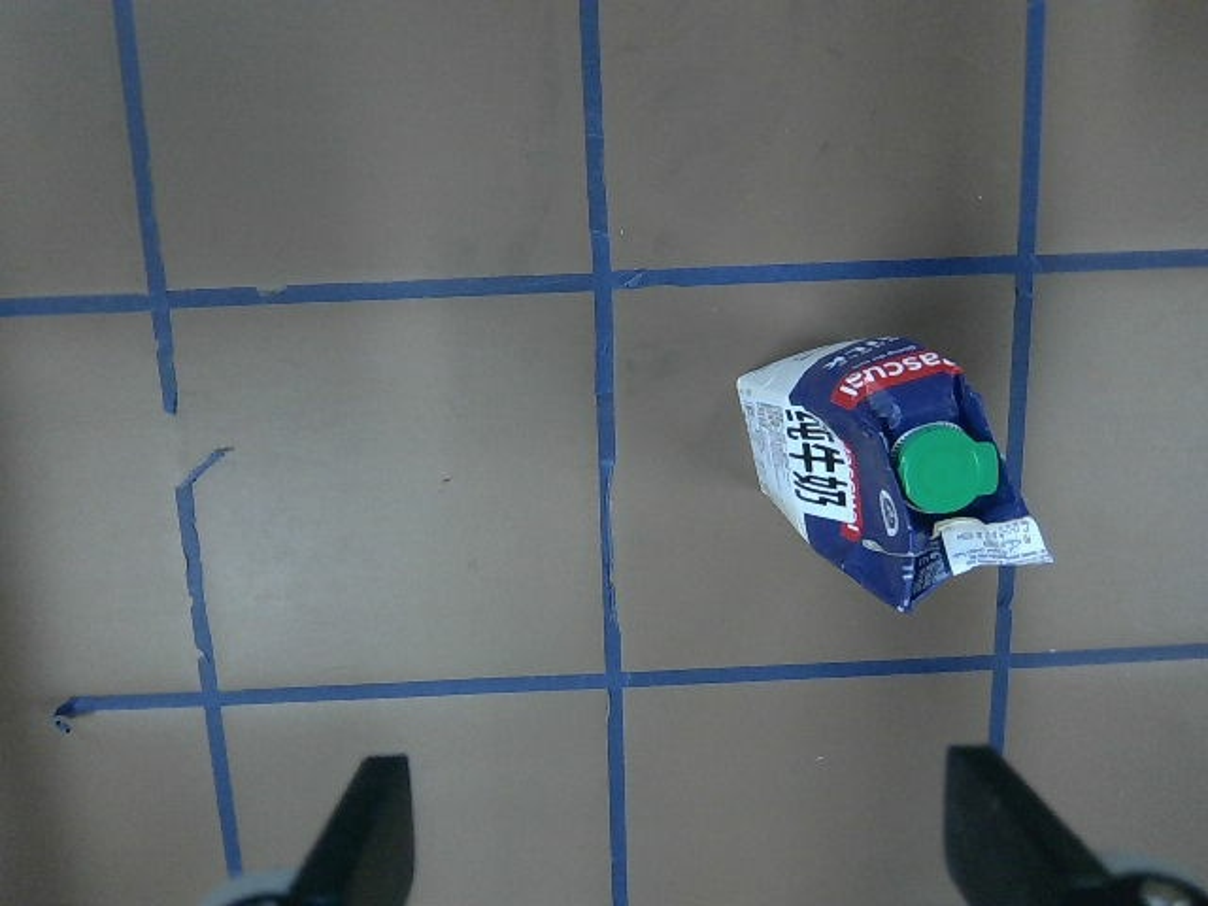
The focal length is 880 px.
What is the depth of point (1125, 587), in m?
0.529
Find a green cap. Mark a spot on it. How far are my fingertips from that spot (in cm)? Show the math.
Where the fingertips would meet: at (672, 769), depth ≈ 16.0 cm
Green cap: at (946, 467), depth ≈ 31.4 cm
Ahead = object depth - fingertip depth = 31.4 - 16.0 = 15.4 cm
Right of the fingertips ≈ 10.9 cm
Down from the fingertips ≈ -5.3 cm
Distance = √(ahead² + right² + down²) = √(15.4² + 10.9² + (-5.3)²) = 19.6 cm
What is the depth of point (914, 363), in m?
0.336
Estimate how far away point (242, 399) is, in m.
0.494
